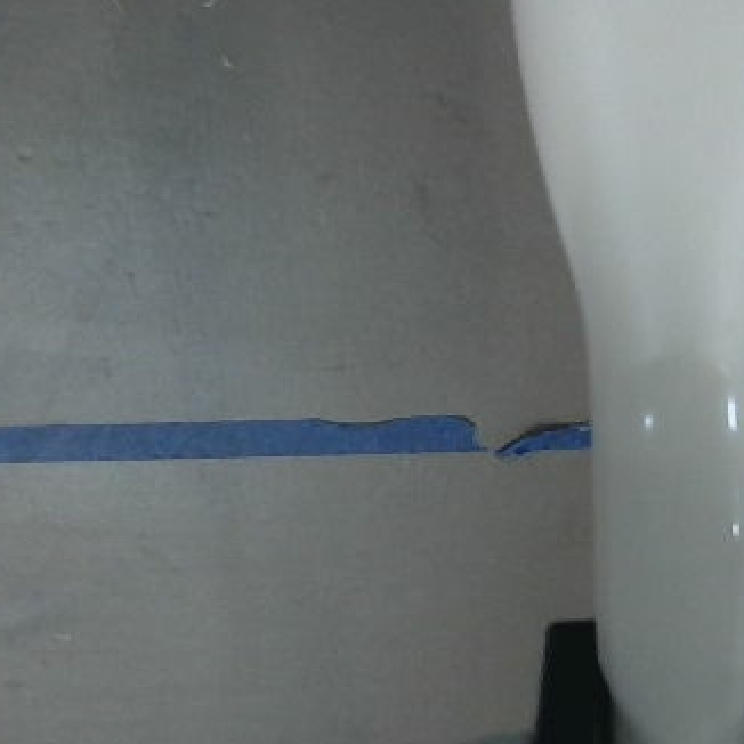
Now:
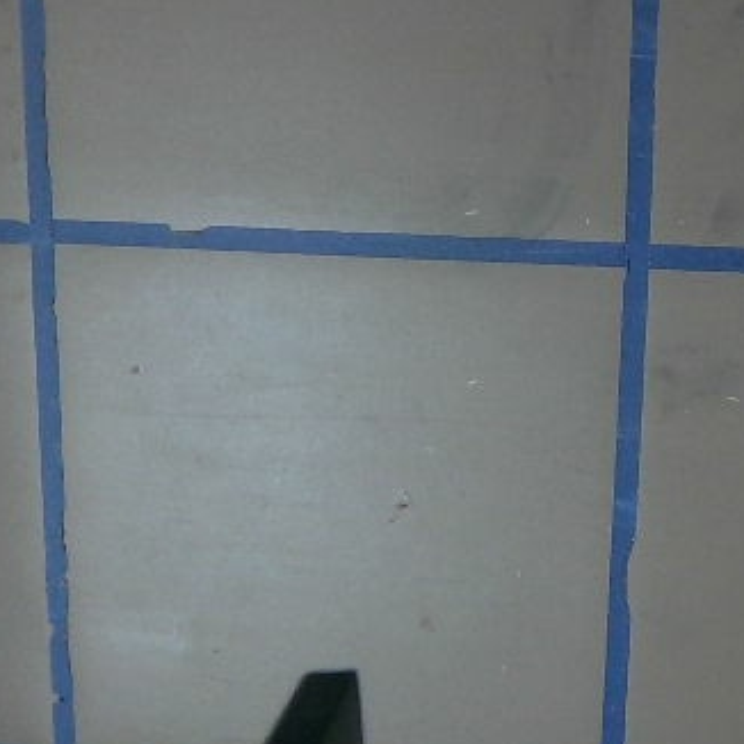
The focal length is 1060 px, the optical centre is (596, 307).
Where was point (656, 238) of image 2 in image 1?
out of view
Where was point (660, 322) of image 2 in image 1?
out of view
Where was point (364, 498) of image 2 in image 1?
out of view
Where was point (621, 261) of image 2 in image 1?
out of view
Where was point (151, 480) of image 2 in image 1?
out of view
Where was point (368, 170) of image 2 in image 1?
out of view
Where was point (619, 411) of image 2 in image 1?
out of view
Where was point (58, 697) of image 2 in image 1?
out of view
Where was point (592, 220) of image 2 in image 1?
out of view
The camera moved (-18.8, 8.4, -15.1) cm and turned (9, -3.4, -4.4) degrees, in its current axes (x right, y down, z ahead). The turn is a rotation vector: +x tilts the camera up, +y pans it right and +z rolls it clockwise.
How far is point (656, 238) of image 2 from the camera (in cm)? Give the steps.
Same point in image 1: out of view, so can't triangulate
Depth by eye ≈ 41.5 cm
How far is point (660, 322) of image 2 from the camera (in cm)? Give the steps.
Same point in image 1: out of view, so can't triangulate
Depth by eye ≈ 42.1 cm
